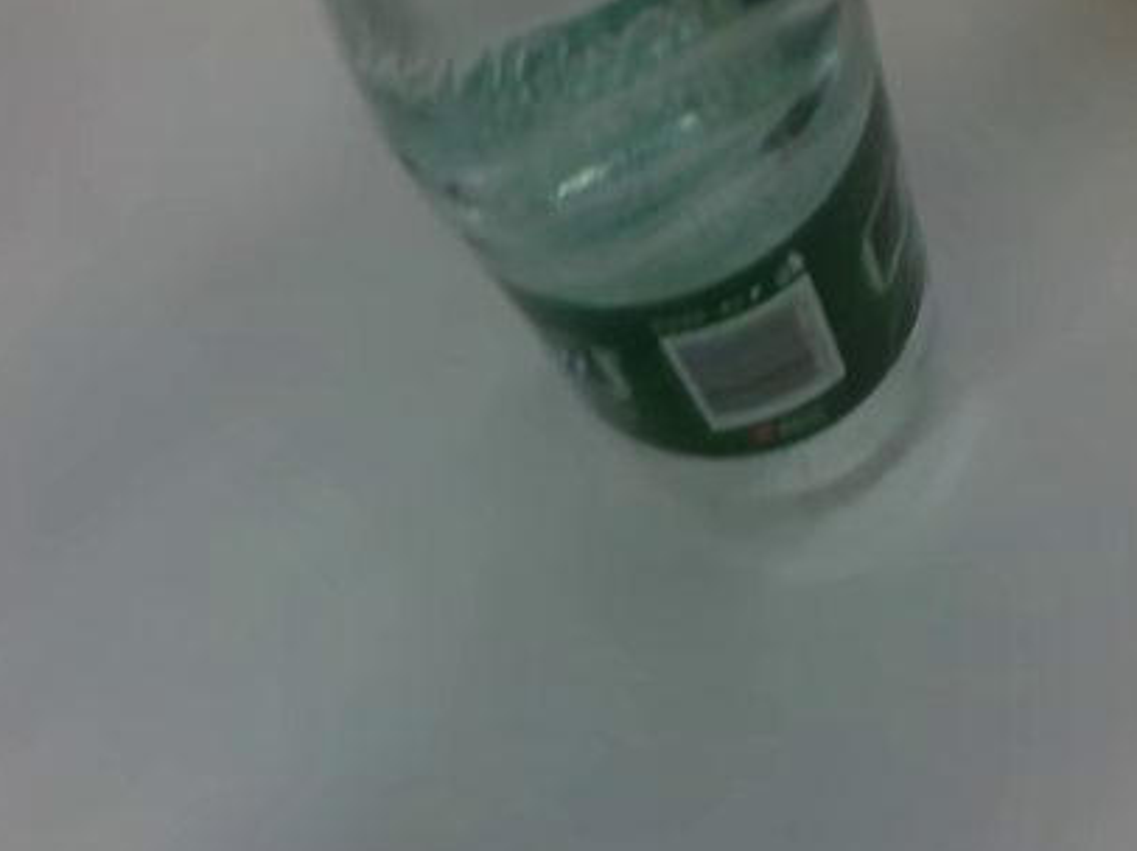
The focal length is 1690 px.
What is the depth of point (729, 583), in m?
0.281
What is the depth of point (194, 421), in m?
0.324
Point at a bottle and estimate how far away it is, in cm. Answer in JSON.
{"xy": [620, 74], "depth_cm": 17.9}
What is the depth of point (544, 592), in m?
0.291
